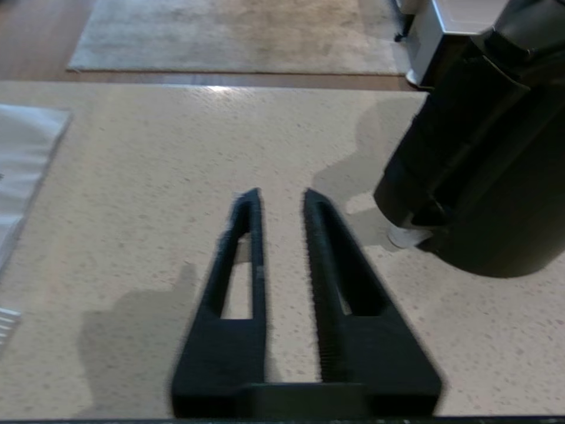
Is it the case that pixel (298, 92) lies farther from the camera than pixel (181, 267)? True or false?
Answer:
true
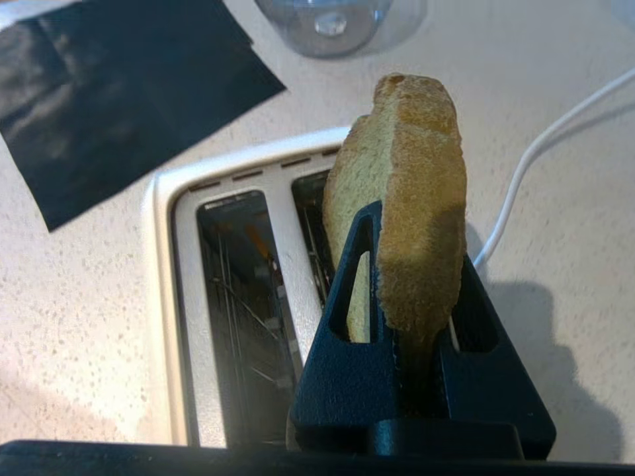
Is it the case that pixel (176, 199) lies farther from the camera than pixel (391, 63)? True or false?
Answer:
false
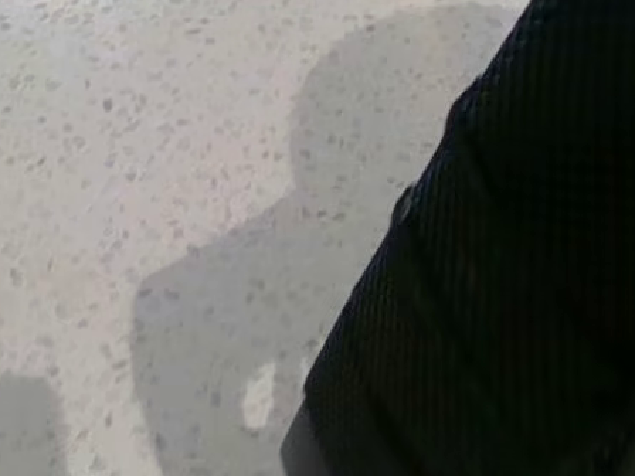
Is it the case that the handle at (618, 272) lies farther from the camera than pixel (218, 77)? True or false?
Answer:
false
